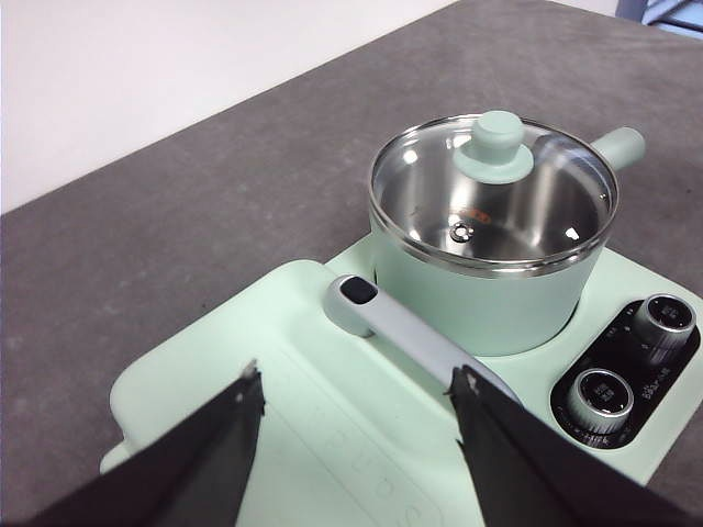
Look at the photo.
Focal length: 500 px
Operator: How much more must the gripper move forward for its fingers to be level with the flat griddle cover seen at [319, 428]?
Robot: 122 mm
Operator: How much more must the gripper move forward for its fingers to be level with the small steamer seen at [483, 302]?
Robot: 164 mm
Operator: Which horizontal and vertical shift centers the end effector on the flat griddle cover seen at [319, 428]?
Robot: 24 mm to the left and 112 mm down
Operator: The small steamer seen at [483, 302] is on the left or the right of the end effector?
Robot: right
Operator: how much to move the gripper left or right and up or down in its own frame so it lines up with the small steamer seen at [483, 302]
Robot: 73 mm to the right and 54 mm down
